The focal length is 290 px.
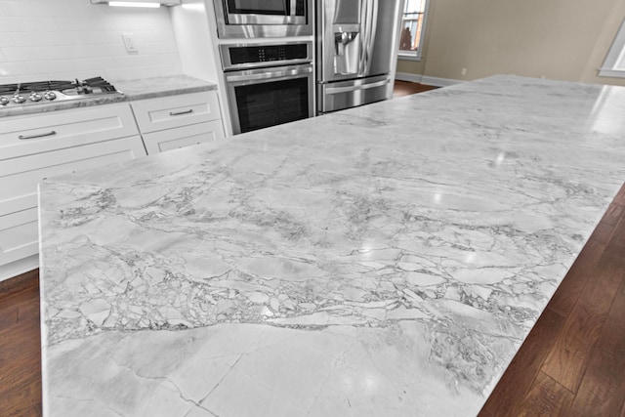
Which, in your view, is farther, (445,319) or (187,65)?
(187,65)

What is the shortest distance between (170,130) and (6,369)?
1.36m

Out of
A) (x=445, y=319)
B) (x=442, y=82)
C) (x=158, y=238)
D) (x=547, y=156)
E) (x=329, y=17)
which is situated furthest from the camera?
(x=442, y=82)

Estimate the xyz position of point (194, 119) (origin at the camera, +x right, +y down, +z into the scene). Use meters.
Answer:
(-0.76, -0.58, 1.92)

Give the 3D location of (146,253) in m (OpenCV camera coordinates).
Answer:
(-0.27, 0.07, 0.48)

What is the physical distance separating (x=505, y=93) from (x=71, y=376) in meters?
1.85

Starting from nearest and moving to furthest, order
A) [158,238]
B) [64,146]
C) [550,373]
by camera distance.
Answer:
[158,238] < [550,373] < [64,146]

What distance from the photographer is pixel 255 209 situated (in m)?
0.59

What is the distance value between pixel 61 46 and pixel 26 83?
31 centimetres

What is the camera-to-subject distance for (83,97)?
1.55 m

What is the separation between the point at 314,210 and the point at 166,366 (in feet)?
1.15

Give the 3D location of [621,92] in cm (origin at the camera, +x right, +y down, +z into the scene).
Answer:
(152, -57, 145)

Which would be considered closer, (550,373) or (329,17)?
(550,373)

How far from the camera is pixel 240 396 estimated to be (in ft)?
0.94

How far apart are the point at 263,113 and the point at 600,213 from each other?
1.91 meters

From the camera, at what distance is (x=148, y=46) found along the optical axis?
6.89 feet

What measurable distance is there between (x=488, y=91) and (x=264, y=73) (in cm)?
134

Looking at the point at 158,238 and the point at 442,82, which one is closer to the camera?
the point at 158,238

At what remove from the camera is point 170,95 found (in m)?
1.77

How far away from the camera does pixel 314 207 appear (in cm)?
59

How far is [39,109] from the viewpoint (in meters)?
1.42

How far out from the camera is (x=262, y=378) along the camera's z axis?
30 centimetres

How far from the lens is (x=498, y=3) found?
4.53m
